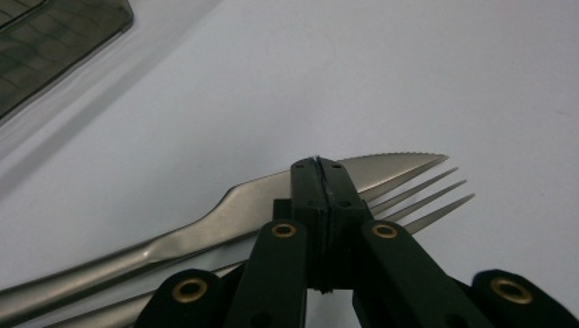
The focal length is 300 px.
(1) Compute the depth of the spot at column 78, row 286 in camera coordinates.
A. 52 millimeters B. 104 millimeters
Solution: B. 104 millimeters
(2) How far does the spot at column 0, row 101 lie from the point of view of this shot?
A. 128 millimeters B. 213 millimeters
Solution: A. 128 millimeters
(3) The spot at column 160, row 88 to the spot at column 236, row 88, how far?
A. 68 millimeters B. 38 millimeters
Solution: B. 38 millimeters
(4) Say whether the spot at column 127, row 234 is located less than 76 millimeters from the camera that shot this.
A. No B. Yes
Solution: A. No
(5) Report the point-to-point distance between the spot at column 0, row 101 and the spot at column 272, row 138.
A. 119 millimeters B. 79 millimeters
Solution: A. 119 millimeters
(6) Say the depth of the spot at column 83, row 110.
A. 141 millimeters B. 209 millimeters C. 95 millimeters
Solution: A. 141 millimeters
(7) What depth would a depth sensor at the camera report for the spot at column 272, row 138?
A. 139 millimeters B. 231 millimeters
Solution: A. 139 millimeters
